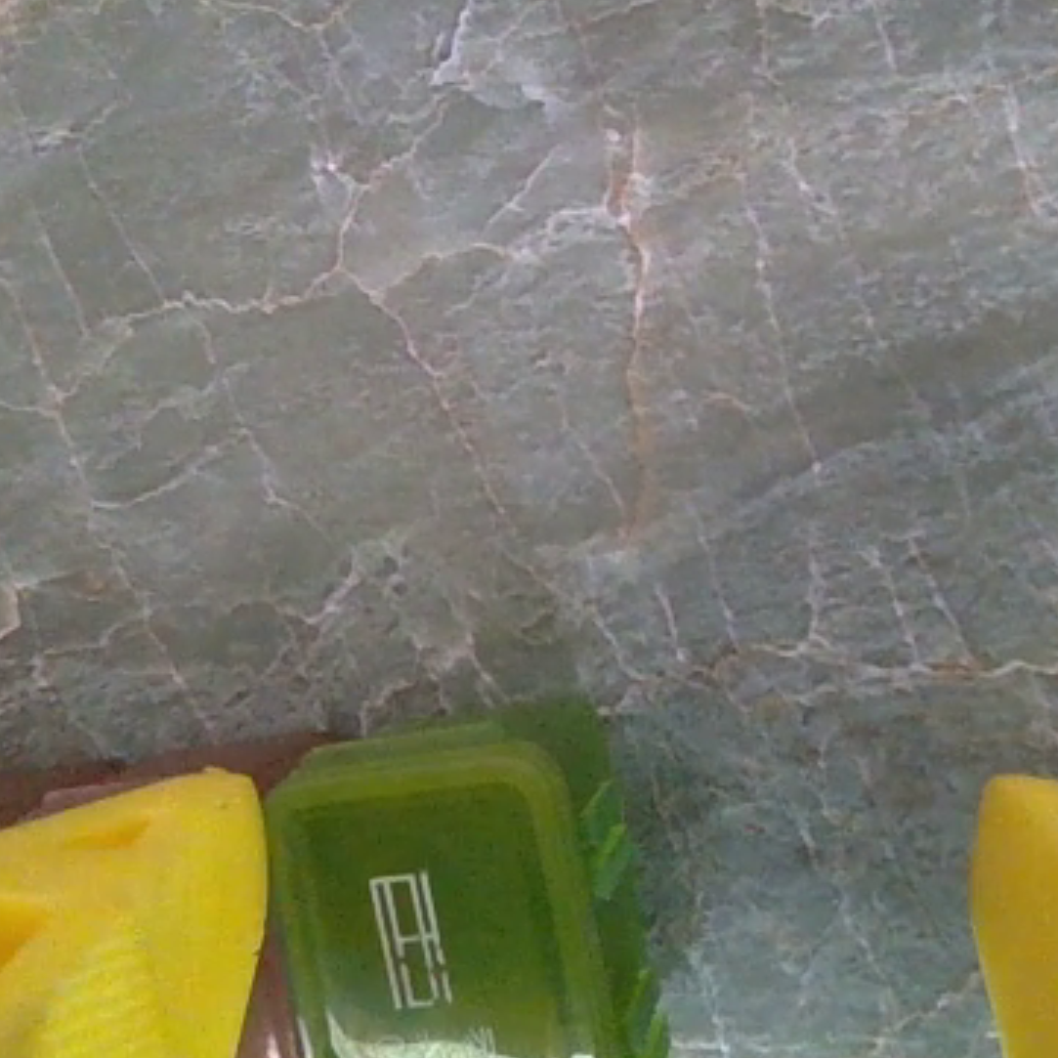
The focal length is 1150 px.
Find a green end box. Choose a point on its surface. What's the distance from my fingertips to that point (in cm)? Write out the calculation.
Where the fingertips would meet: at (620, 831), depth ≈ 9.3 cm
Green end box: at (449, 863), depth ≈ 9.7 cm
Forward = object depth - fingertip depth = 9.7 - 9.3 = 0.4 cm
Right of the fingertips ≈ -1.5 cm
Down from the fingertips ≈ 0.4 cm
Straight-line distance = √(forward² + right² + down²) = √(0.4² + (-1.5)² + 0.4²) = 1.6 cm
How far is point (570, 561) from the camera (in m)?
0.120
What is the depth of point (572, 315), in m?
0.119
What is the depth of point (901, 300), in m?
0.111
